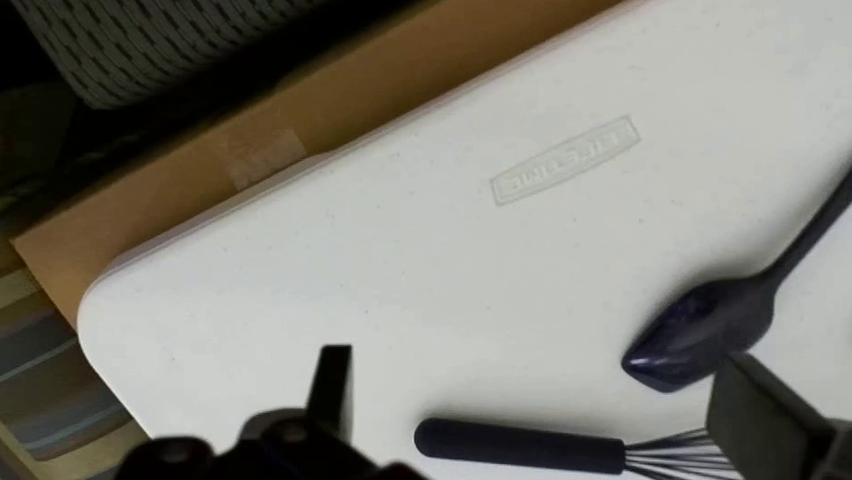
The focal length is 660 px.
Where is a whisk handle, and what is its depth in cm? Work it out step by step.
Pixel: (449, 439)
Edges: (414, 435), (624, 456)
Apparent size = sqrt((624 - 414)**2 + (456 - 435)**2) = 211 px
Real size ~ 13.0 cm
Depth = focal length * real size / apparent size = 660 * 13.0 / 211 = 40.7 cm
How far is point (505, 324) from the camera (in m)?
0.385
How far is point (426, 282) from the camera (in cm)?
37.5
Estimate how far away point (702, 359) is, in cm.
37.2
